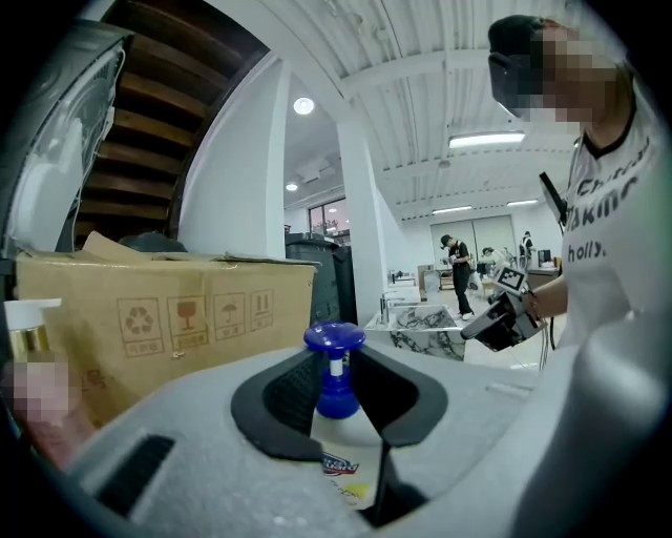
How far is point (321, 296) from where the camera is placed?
3.270ft

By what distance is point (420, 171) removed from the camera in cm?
257.0

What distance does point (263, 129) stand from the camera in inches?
24.37

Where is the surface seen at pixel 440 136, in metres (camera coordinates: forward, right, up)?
(1.722, 1.581, 1.936)

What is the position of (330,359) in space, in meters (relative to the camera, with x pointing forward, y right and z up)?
(0.093, -0.003, -0.061)

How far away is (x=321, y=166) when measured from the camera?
2721mm

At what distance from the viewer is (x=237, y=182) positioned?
0.692m

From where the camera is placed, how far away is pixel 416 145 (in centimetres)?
201.0

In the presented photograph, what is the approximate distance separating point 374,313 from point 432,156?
2876 millimetres

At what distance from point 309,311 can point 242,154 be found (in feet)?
2.971

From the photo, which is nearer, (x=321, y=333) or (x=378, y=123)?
(x=321, y=333)

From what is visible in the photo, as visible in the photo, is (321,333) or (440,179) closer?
(321,333)

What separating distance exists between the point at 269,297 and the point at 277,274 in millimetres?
46

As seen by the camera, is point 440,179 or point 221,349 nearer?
point 221,349

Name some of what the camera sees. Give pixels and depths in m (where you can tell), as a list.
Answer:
- blue cap [334,337]: 0.096 m
- bottle [338,434]
- printed label [343,468]

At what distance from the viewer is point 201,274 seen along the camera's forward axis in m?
0.170

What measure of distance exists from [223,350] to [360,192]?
54.94 inches

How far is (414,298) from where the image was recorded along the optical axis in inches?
54.88
